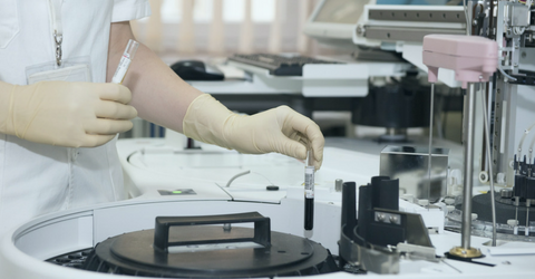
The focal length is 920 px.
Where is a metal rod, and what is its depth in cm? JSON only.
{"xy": [467, 163], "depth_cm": 93.7}
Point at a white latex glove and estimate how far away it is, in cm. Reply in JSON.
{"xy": [253, 130], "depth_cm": 128.7}
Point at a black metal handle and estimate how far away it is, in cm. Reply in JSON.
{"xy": [212, 220], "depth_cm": 102.5}
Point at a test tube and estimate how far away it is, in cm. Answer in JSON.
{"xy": [309, 191], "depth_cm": 109.5}
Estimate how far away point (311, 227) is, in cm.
111.0
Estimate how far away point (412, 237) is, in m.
0.985
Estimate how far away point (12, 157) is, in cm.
123.1
